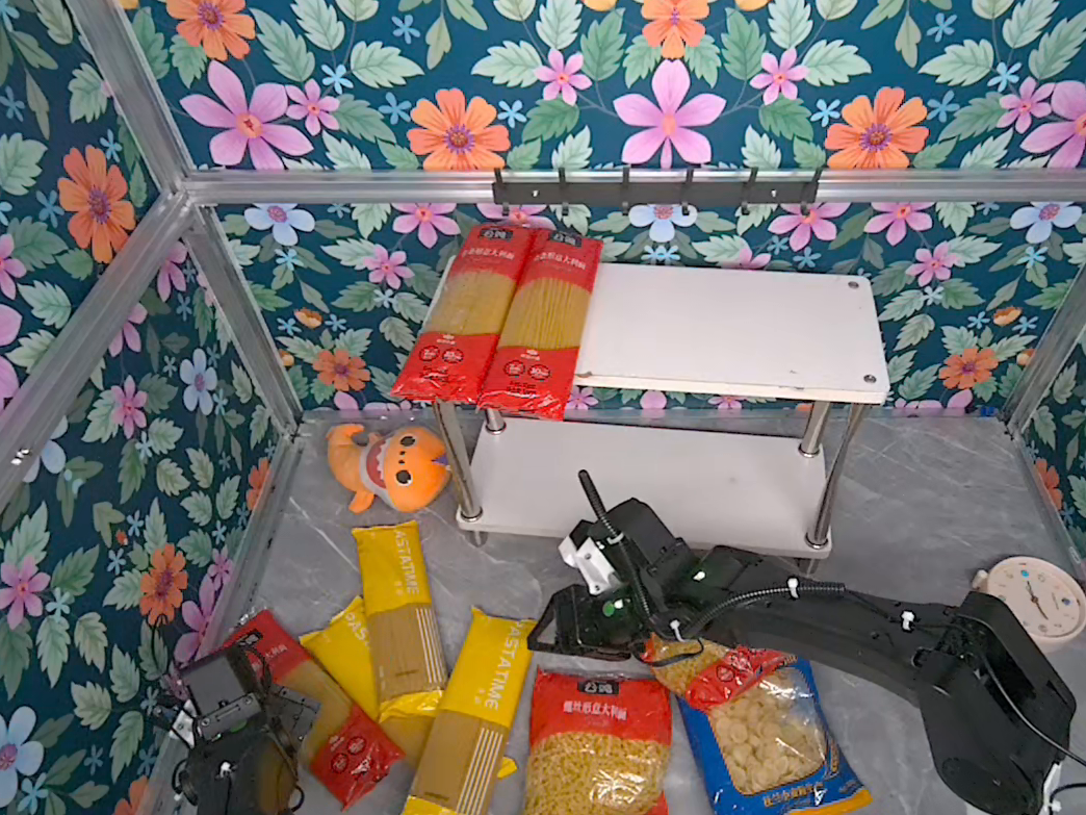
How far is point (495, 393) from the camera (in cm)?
74.0
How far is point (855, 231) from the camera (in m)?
1.020
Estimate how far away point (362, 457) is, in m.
1.091
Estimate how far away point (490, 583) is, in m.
1.037
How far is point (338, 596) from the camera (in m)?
1.033
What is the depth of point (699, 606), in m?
0.652
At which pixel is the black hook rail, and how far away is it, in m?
(561, 192), 0.939 m
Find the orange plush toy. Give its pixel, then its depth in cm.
(408, 467), 105.2 cm
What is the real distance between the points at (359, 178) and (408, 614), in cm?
55.3
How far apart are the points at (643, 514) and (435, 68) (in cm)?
56.1
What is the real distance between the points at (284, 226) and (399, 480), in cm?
36.6
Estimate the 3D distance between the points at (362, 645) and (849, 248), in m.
0.830
